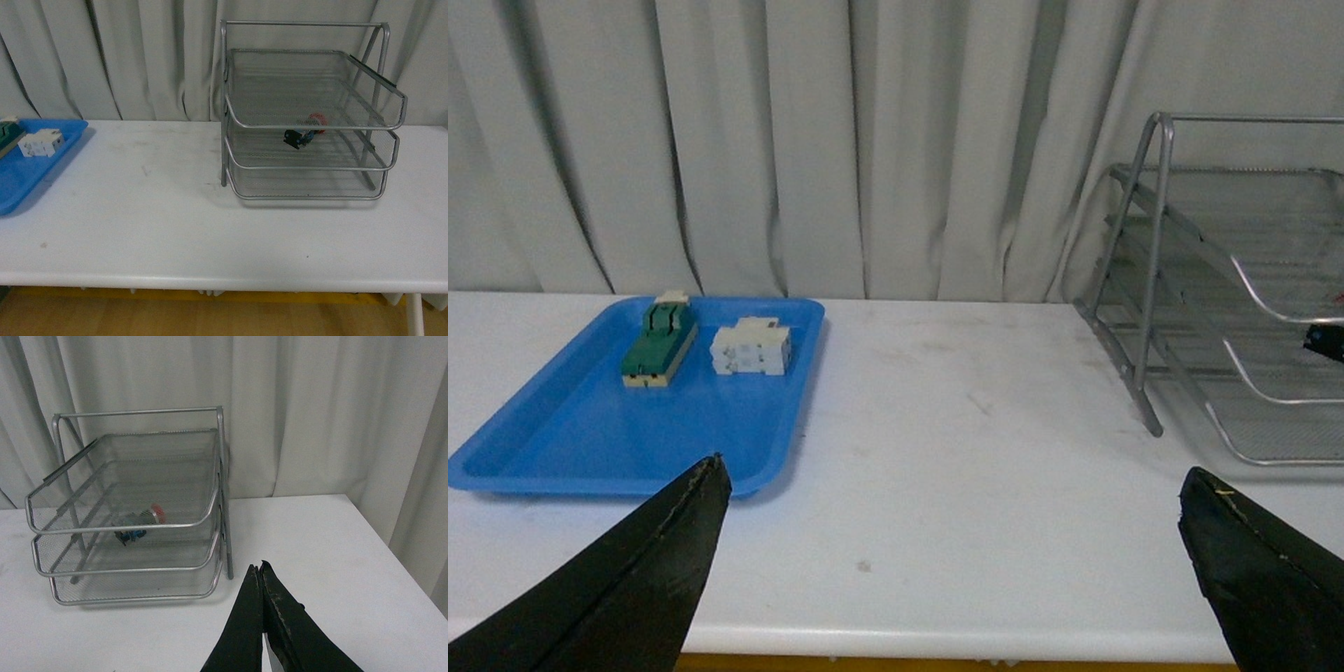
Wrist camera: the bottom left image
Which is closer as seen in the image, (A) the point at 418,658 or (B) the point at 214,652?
(B) the point at 214,652

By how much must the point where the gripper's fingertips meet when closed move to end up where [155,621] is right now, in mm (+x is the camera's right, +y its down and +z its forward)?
(-111, 147, 312)

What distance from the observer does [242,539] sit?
565mm

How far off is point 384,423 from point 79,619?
67.3 cm

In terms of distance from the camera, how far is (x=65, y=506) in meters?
0.405

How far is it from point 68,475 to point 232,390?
0.339m

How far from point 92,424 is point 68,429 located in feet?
0.316

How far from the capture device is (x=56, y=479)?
0.433 m

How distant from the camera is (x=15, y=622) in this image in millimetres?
421

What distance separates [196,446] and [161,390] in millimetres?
133

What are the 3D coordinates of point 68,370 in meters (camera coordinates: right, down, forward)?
(-0.284, -0.251, 0.505)

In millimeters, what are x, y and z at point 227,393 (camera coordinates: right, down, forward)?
(6, -228, 557)

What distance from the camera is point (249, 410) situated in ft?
1.871

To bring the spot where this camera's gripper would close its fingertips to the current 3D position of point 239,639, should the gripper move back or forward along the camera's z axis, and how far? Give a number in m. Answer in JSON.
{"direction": "back", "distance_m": 0.035}

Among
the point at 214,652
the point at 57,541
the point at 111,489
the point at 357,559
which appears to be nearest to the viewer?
the point at 214,652

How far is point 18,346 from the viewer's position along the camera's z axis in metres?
0.498

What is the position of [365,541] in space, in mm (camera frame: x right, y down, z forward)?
(282, 68, 553)

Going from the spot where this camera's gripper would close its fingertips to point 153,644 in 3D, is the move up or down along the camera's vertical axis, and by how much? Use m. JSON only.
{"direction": "down", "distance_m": 0.167}

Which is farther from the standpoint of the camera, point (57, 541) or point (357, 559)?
point (357, 559)

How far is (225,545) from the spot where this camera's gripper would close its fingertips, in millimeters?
387

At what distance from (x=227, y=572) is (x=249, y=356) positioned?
0.397 metres

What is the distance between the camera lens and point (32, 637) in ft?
1.308

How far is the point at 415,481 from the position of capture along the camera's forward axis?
63.2 centimetres

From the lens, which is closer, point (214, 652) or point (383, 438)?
point (214, 652)

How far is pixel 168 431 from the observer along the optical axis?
595 millimetres

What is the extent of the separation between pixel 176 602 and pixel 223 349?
457 millimetres

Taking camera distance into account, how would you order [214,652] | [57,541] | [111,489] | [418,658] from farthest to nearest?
[111,489] → [57,541] → [418,658] → [214,652]
